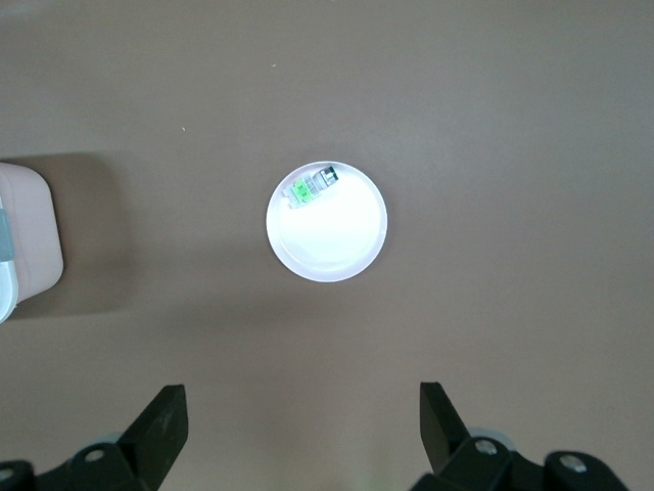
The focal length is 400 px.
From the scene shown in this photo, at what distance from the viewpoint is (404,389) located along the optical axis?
2.165 ft

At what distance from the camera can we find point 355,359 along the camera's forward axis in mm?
654

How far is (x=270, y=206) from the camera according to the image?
60.3 cm

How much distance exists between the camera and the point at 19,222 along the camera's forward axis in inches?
20.70

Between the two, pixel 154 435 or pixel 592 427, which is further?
pixel 592 427

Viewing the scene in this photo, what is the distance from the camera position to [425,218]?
0.618 meters

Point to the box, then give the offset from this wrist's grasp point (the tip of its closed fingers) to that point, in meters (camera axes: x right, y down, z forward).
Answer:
(27, 235), offset (-0.405, -0.075, 0.376)

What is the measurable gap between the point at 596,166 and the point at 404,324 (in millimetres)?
385

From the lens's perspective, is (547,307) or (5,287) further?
(547,307)

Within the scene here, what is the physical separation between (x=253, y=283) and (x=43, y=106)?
42.2 centimetres

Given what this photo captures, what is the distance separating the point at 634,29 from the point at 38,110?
0.900m

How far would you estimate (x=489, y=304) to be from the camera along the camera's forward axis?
2.088 ft

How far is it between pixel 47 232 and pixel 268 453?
0.505 meters

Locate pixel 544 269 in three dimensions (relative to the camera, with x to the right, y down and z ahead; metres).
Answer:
(0.343, 0.036, 0.627)

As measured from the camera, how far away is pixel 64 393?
0.672m

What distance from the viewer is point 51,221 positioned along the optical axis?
605 mm

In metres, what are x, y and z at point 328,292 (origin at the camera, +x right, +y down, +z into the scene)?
(-0.001, 0.072, 0.638)

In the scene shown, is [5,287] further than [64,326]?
No
